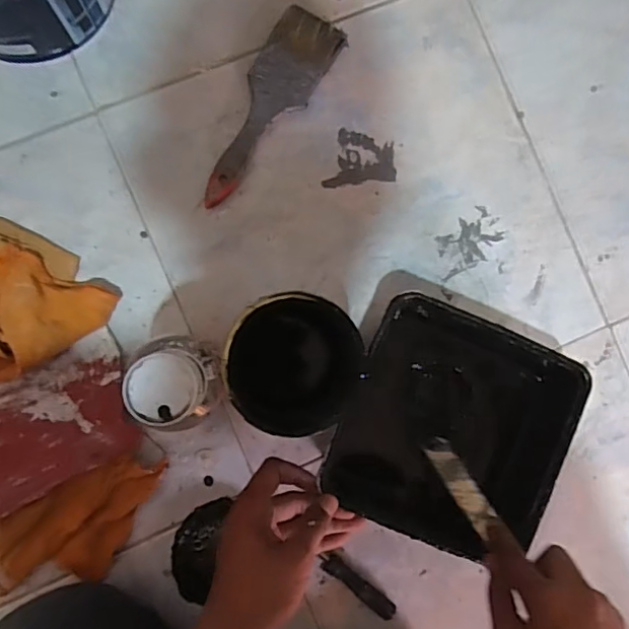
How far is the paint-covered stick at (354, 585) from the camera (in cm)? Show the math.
Opposite edges: (321, 554), (394, 615)
Physical size across the view ≈ 9.2 cm
Size in pixels = √((394 − 321)² + (615 − 554)²) = 95 px
Focal length ≈ 570 px
Depth = focal length × physical size ÷ size in pixels = 570 × 9.2 ÷ 95 = 55.2 cm
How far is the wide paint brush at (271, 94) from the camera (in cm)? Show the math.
Opposite edges: (325, 18), (203, 204)
Physical size across the view ≈ 21.6 cm
Size in pixels = √((325 − 203)² + (204 − 18)²) = 222 px
Depth = focal length × physical size ÷ size in pixels = 570 × 21.6 ÷ 222 = 55.5 cm
